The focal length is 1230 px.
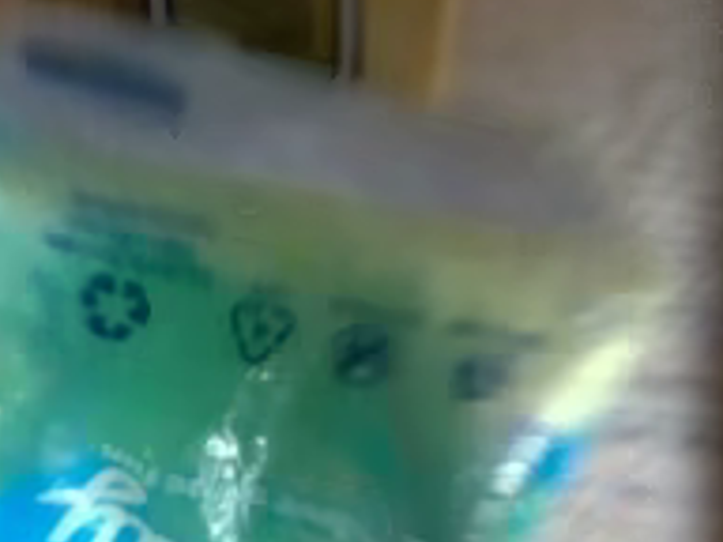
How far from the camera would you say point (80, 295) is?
0.083 meters

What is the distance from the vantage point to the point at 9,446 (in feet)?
0.290

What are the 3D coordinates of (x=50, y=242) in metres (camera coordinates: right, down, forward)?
(-0.021, -0.002, 0.081)

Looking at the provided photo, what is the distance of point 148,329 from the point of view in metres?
0.084

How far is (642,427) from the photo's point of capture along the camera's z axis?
0.572 ft

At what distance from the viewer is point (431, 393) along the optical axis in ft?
0.283

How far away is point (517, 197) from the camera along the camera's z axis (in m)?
0.088

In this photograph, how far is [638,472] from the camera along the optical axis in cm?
17.9

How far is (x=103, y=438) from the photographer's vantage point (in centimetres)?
8.8

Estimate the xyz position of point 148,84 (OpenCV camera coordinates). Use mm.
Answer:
(-15, -13, 87)

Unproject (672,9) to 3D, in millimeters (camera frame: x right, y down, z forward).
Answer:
(32, -27, 141)

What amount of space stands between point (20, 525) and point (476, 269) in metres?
0.040

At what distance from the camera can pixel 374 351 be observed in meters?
0.085
